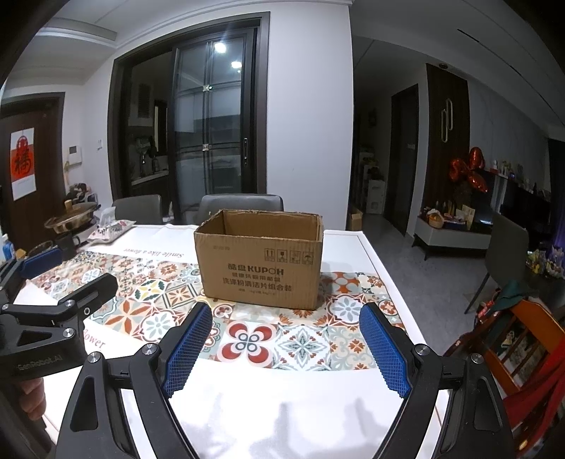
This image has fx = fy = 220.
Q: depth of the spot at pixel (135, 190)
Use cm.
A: Roughly 187.3 centimeters.
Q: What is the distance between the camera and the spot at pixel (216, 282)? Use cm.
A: It's about 40.8 centimeters away.
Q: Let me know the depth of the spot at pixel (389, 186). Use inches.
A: That's 125.7 inches.
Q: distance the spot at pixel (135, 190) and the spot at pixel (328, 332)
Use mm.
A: Around 2377 millimeters.
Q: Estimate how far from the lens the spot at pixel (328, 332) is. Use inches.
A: Maybe 14.0 inches.
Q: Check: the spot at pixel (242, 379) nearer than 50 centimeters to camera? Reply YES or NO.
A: YES
